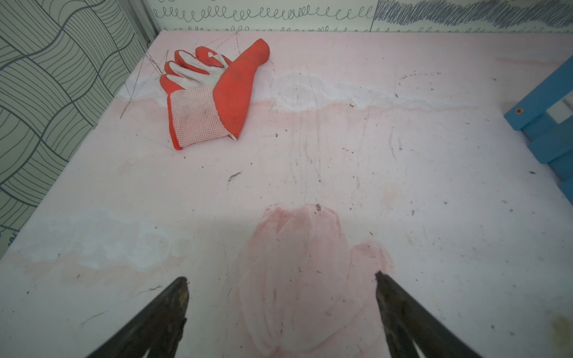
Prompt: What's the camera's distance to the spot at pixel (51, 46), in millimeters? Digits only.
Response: 233

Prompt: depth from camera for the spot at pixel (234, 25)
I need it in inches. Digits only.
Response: 13.9

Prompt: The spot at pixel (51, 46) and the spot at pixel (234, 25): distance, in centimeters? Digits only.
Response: 24.5

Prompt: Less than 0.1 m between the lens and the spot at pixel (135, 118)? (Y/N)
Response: N

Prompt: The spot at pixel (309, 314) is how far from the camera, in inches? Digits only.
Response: 5.3

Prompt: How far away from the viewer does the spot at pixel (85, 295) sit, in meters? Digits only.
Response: 0.145

